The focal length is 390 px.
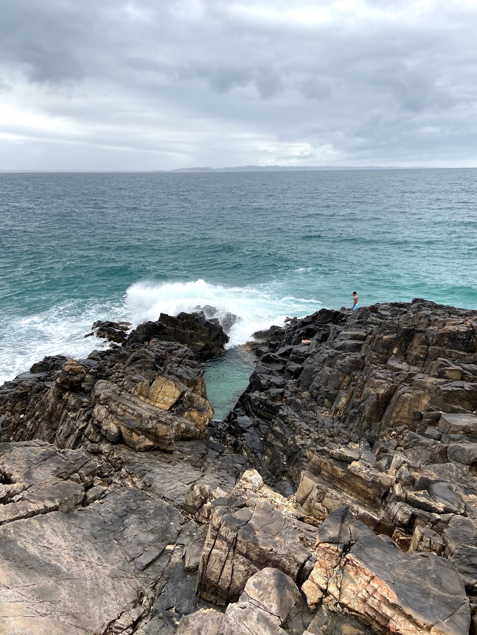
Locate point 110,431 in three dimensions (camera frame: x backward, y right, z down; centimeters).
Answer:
(-1714, -567, 502)

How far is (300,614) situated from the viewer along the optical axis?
8039mm

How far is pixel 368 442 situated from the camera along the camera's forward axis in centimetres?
1666

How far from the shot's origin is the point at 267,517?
396 inches

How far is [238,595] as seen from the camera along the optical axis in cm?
883

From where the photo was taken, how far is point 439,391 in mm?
15891

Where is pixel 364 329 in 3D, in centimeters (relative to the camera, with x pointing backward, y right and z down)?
(-2355, 768, 74)

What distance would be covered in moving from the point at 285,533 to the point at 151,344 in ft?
61.9

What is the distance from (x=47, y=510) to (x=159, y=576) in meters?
3.59

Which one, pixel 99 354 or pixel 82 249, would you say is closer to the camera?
pixel 99 354

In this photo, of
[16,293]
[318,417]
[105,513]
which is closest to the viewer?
[105,513]

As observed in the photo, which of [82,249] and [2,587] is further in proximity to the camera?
[82,249]

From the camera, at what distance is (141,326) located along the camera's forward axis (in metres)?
32.2

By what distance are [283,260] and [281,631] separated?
57.7 metres

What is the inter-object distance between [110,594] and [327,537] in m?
5.25

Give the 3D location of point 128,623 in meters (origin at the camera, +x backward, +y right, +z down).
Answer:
(-8.49, -2.41, 6.71)

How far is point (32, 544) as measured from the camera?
9.48 metres

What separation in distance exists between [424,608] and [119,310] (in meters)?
38.7

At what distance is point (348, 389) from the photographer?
63.5 feet

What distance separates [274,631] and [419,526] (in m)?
4.64

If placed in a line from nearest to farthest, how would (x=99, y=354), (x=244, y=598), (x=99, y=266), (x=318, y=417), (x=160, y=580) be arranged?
(x=244, y=598) → (x=160, y=580) → (x=318, y=417) → (x=99, y=354) → (x=99, y=266)

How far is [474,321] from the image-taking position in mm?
19375

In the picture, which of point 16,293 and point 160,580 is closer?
point 160,580
